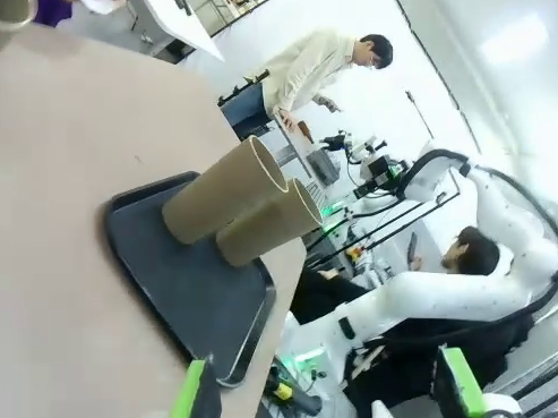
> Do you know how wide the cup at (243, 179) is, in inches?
2.8 in
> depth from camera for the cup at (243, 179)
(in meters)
0.481 m
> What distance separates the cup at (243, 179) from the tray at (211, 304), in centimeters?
17.1 cm
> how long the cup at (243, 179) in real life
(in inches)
6.7 in
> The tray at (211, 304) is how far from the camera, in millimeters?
516 mm
